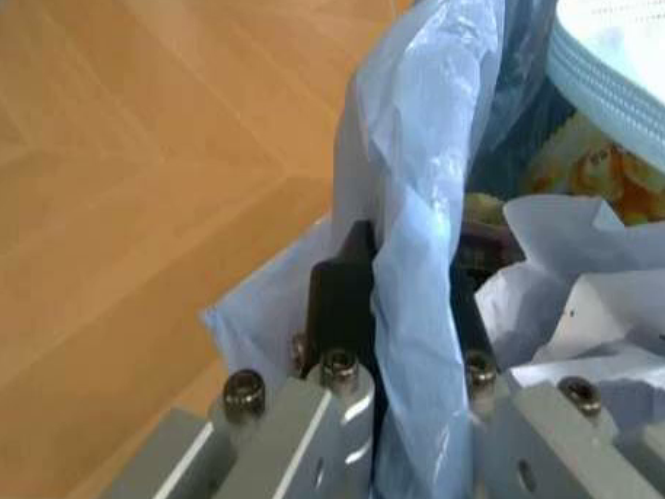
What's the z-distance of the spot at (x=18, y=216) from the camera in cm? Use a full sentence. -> The distance between the lens and the spot at (x=18, y=216) is 65.7 cm.
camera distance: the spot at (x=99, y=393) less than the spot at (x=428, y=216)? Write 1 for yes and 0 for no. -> 0
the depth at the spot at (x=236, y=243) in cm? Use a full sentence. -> Along the camera's viewing axis, the spot at (x=236, y=243) is 66.8 cm out.
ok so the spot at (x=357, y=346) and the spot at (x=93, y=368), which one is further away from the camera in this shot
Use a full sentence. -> Of the spot at (x=357, y=346) and the spot at (x=93, y=368), the one sitting further away is the spot at (x=93, y=368).
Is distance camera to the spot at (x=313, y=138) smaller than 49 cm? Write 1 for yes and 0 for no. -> 0
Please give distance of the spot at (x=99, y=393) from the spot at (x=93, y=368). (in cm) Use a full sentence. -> The real-world distance between the spot at (x=99, y=393) and the spot at (x=93, y=368) is approximately 2.7 cm.
